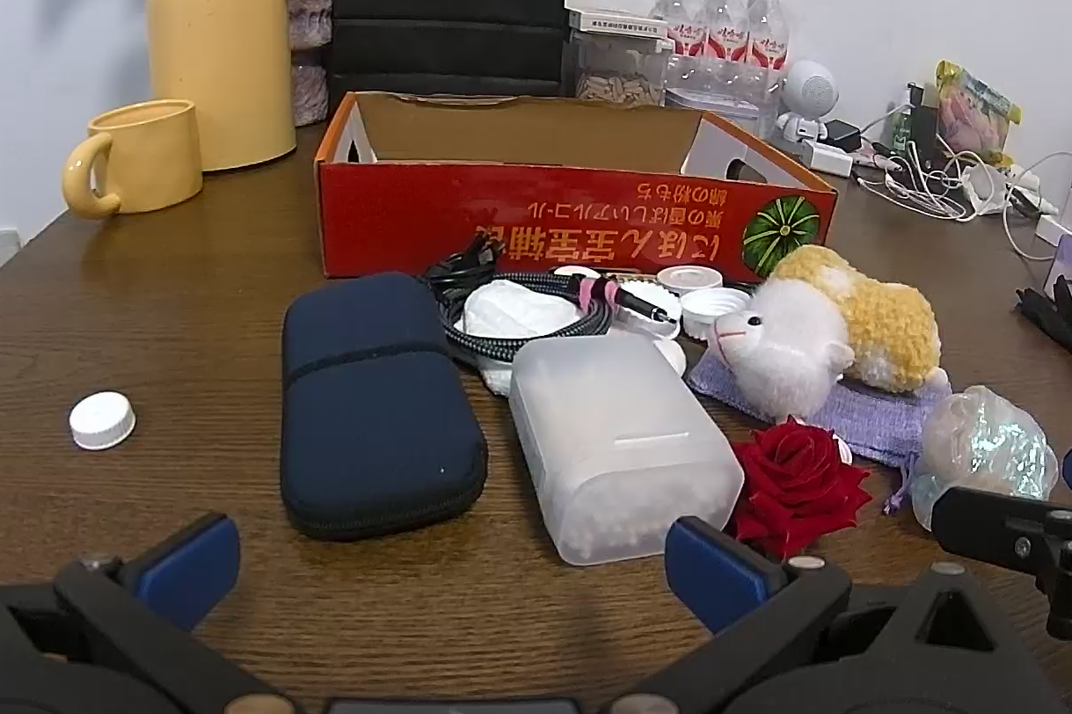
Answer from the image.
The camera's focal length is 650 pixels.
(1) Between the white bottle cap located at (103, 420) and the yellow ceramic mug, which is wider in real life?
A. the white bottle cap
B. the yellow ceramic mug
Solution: B
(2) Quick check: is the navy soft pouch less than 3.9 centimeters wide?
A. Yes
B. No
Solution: B
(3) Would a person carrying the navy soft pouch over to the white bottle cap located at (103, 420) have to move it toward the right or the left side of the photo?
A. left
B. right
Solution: A
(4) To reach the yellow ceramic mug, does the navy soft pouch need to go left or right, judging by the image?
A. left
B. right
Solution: A
